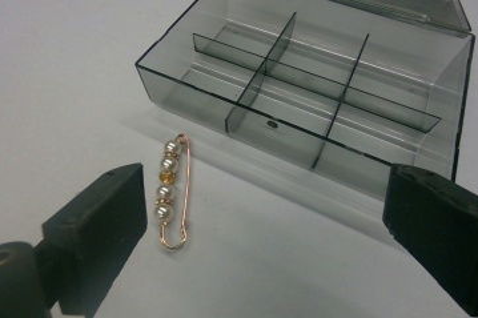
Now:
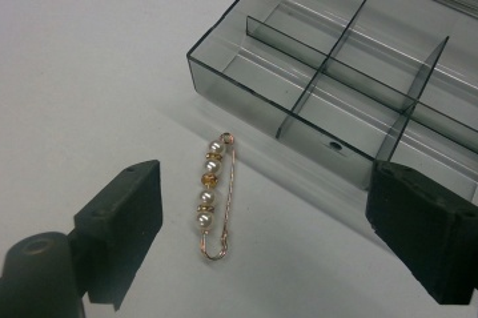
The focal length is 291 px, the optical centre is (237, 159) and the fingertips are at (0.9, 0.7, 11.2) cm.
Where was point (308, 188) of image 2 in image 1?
[262, 175]
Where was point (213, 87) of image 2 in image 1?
[169, 96]
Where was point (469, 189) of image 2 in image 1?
[409, 160]
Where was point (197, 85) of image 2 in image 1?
[151, 95]
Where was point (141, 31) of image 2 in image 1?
[102, 58]
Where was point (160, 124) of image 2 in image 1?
[120, 134]
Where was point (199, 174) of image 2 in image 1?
[157, 172]
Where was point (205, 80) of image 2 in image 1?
[159, 87]
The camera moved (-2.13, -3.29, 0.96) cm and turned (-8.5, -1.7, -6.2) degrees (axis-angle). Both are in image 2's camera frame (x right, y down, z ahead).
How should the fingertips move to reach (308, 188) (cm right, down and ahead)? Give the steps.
Match in image 1: (262, 175)
Lens distortion: small
Without the rotation = (262, 175) rotated by (8.5, 1.7, 6.2) degrees = (271, 135)
Disparity in y = 135 - 188 = -53 px
Pixels from centre = 135 - 159 = -24 px
Depth = (focal length * move down - pixels from centre * move ahead) / disparity = (291 * (-3.29) - (-24) * 0.96) / (-53) = (-957.39 - (-23.04)) / (-53) = -934.35 / (-53) = 17.6 cm
Right of the camera = (x - centre x) * depth / focal length = (308 - 237) * 17.6 / 291 = 4.3 cm
Down from the camera = (y - centre y) * depth / focal length = (188 - 159) * 17.6 / 291 = 1.8 cm
From the fingertips = (right, down, depth) - fingertips = (4.3, 1.8, 17.6) - (0.9, 0.7, 11.2) = (3.4, 1.1, 6.4) cm
Between the fingers? no
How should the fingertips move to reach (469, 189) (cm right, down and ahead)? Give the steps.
Match in image 1: (409, 160)
Lens distortion: small
Without the rotation = (409, 160) rotated by (8.5, 1.7, 6.2) degrees = (423, 136)
Disparity in y = 136 - 189 = -53 px
Pixels from centre = 136 - 159 = -23 px
Depth = (focal length * move down - pixels from centre * move ahead) / disparity = (291 * (-3.29) - (-23) * 0.96) / (-53) = (-957.39 - (-22.08)) / (-53) = -935.31 / (-53) = 17.6 cm
Right of the camera ≈ 14.2 cm
Down from the camera ≈ 1.9 cm
From the fingertips = (right, down, depth) - fingertips = (14.2, 1.9, 17.6) - (0.9, 0.7, 11.2) = (13.3, 1.2, 6.4) cm
Between the fingers? no
